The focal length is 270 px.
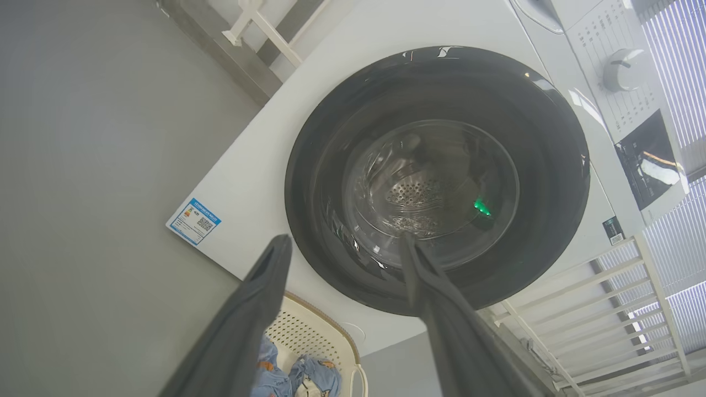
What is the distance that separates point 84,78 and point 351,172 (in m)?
0.69

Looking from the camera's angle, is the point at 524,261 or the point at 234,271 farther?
the point at 234,271

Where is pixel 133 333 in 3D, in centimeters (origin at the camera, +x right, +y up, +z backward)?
(-34.9, -22.4, -41.6)

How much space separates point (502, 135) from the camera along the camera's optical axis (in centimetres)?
38.9

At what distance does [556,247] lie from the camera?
43.3 cm

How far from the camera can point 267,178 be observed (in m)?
0.46

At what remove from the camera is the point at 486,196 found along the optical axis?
0.47 metres

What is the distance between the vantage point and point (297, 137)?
16.28 inches

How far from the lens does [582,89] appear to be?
35.2 cm

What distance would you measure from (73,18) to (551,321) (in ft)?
8.46

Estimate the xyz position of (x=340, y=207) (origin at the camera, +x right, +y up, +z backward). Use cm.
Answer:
(-2.2, -2.6, -47.0)

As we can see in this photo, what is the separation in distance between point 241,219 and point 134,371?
27.6cm

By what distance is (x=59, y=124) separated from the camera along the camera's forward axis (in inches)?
19.75

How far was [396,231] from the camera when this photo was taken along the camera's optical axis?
0.54 m

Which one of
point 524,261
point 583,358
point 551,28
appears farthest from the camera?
point 583,358

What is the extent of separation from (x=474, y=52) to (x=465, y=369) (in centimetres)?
35.3

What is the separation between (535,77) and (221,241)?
0.58 metres

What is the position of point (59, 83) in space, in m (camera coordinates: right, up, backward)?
(-0.633, 0.237, -0.545)

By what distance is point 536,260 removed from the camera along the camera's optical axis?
451 mm

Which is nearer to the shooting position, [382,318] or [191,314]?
[191,314]

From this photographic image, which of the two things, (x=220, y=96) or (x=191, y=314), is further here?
(x=220, y=96)

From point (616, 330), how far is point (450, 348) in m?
2.45

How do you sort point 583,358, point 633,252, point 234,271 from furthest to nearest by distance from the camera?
point 583,358
point 633,252
point 234,271
